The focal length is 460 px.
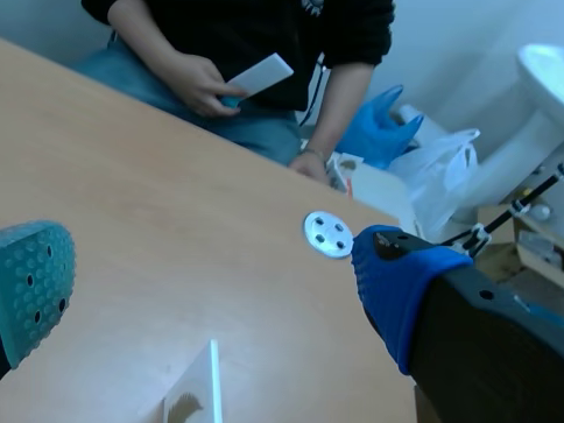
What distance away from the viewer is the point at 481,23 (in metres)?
1.95

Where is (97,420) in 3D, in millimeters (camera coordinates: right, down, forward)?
(-146, 165, 345)

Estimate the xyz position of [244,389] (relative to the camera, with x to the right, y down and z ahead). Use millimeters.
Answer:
(-35, 166, 416)

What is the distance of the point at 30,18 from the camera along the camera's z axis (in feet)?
3.25

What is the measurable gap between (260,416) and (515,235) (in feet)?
5.56

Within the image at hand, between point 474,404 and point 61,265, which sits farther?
point 61,265

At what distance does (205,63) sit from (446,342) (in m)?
0.80

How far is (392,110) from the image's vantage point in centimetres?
203.3

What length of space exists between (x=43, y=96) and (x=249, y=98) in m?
0.45

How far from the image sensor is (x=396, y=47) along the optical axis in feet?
6.08

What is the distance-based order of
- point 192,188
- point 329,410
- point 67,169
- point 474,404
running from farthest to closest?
point 192,188
point 67,169
point 329,410
point 474,404

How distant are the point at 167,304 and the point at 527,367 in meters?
0.40

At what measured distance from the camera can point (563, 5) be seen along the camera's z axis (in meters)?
1.91

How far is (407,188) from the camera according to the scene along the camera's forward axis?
1.78 meters

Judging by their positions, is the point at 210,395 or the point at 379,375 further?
the point at 379,375

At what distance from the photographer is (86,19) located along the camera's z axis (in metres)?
1.03

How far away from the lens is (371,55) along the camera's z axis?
0.94m

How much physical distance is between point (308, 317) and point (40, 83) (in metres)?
0.43

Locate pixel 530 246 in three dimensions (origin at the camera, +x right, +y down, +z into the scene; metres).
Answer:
(0.942, 0.134, 1.766)

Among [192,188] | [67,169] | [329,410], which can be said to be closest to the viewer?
[329,410]

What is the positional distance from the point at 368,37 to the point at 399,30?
998 mm

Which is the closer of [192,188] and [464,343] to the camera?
[464,343]

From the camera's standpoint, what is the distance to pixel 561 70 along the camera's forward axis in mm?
1787
